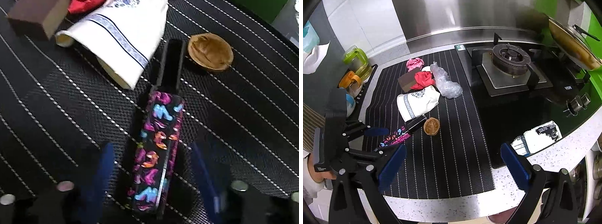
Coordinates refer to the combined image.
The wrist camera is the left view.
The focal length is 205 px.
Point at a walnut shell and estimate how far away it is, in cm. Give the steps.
Position in the image: (212, 53)
Endpoints: (188, 39), (231, 63)
Size in pixels = √((231 − 188)² + (63 − 39)²) = 49 px
True size ≈ 3.9 cm
Distance from the camera = focal length × true size / size in pixels = 205 × 3.9 / 49 = 16.3 cm
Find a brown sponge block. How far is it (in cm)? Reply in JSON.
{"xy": [40, 11], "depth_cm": 14.8}
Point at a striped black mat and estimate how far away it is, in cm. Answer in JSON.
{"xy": [17, 104], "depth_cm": 13.8}
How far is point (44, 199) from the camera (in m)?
0.06
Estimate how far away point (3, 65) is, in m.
0.15
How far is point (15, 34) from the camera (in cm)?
16.5
